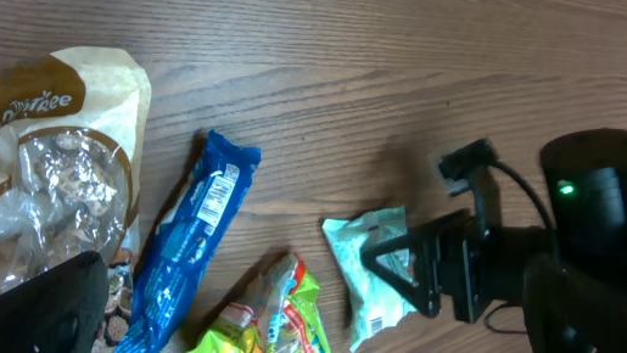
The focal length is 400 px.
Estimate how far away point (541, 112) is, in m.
0.486
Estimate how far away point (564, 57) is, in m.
0.498
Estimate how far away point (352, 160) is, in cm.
38.5
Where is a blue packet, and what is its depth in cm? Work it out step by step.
Pixel: (192, 227)
Endpoints: (154, 233), (208, 260)
Size in the image = √((208 − 154)² + (260 − 233)²) = 60 px
Actual size ≈ 4.5 cm
Distance from the camera = focal length × actual size / size in the image = 400 × 4.5 / 60 = 30.0 cm
